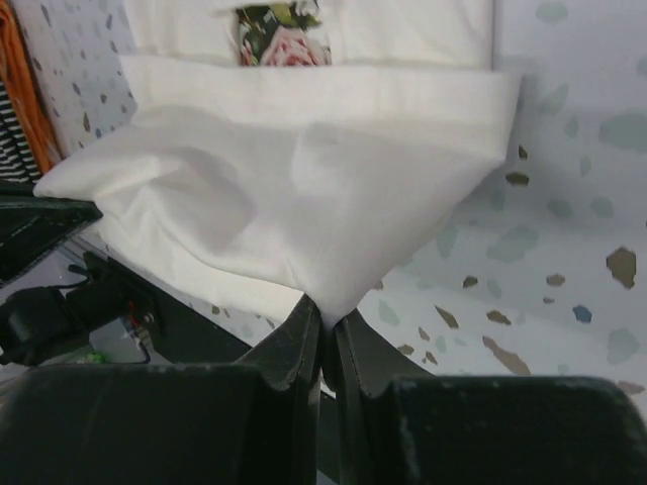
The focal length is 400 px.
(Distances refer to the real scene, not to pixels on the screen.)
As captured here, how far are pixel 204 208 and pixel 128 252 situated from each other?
8.9 centimetres

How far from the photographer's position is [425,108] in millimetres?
187

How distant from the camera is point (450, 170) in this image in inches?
6.72

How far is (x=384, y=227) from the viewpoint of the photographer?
0.478ft

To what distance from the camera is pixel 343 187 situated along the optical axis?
0.18m

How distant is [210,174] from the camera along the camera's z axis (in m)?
0.24

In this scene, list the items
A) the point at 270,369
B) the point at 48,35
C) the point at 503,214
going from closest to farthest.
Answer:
the point at 270,369, the point at 503,214, the point at 48,35

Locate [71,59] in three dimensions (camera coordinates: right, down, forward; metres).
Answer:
(-0.274, -0.200, 0.413)

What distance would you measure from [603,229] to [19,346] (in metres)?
0.56

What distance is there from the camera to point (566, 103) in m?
0.16

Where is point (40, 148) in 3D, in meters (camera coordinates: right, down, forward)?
(-0.380, -0.132, 0.514)

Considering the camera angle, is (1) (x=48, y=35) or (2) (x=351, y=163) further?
(1) (x=48, y=35)

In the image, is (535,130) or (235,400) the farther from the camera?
(535,130)

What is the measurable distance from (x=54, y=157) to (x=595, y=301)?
24.57 inches

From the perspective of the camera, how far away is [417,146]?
0.612 feet

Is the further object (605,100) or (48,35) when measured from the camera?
(48,35)

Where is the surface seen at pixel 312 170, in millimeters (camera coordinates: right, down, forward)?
(-9, -40, 202)

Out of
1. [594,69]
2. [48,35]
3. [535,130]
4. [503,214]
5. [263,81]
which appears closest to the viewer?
[594,69]

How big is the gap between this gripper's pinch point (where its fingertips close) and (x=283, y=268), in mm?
21

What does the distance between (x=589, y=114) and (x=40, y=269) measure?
2.897 feet

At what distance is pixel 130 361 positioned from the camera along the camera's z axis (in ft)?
2.28

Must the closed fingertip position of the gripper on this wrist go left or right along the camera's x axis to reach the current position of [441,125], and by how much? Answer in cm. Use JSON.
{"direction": "right", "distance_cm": 5.2}

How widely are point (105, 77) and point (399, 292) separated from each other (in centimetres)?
35.2

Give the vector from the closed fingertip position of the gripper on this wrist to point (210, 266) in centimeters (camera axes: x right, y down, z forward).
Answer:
(-5.7, -0.9, 4.2)

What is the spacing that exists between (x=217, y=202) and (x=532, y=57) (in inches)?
6.40

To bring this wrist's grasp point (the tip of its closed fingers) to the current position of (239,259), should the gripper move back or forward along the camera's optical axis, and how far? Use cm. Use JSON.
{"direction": "forward", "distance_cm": 2.8}

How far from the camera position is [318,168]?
20.0cm
